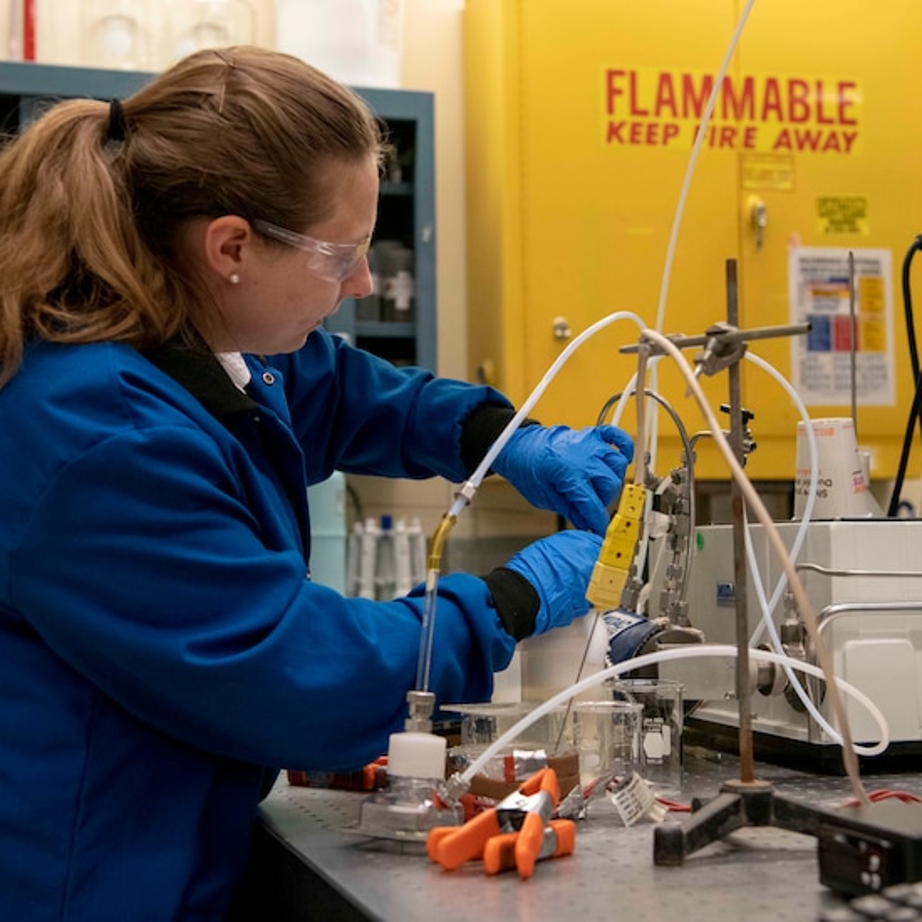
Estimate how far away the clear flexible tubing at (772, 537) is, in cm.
90.1
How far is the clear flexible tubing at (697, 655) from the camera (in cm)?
108.1
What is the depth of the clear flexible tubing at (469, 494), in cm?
104.3
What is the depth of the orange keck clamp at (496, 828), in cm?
89.5
